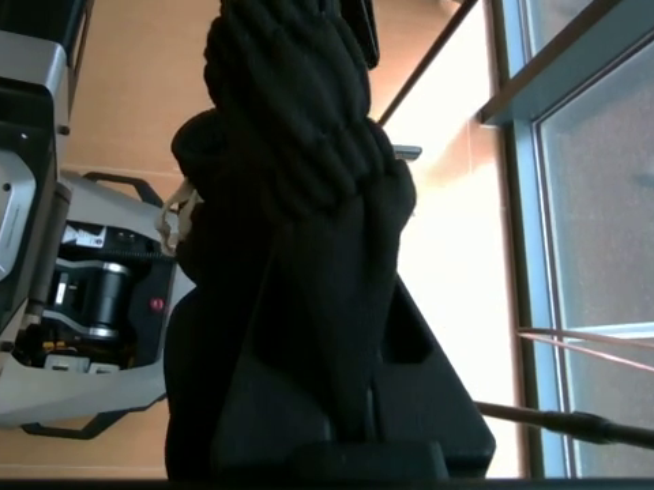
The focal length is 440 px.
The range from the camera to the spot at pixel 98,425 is 91.8 centimetres.
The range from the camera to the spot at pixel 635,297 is 118.2 centimetres.
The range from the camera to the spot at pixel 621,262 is 123.3 centimetres.
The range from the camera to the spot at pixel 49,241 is 48.5 centimetres.
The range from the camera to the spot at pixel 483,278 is 147.5 centimetres.
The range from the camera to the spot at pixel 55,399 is 88.4 centimetres.
